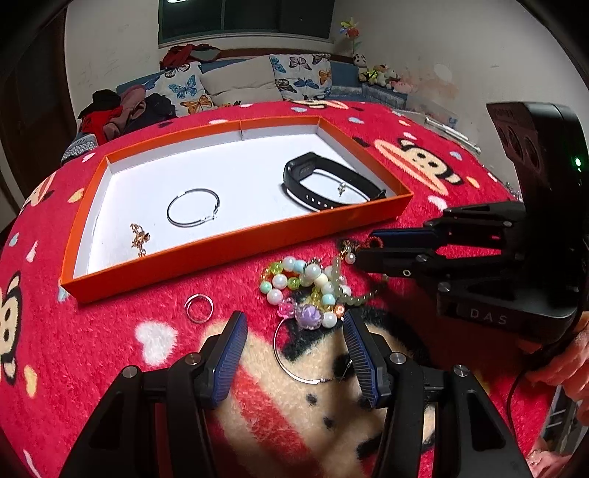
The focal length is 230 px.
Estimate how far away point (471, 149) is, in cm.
48.6
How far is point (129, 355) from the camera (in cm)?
10.4
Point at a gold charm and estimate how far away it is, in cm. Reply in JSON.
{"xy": [142, 236], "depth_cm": 15.7}
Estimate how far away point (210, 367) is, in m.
0.073
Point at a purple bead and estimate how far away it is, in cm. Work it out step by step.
Pixel: (307, 316)
Edges: (295, 317), (321, 317)
Apparent size = 321 - 295 = 26 px
Physical size ≈ 1.5 cm
Depth = focal length · physical size / apparent size = 230 · 1.5 / 26 = 13.3 cm
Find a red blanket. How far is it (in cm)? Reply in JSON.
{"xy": [297, 417], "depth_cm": 9.9}
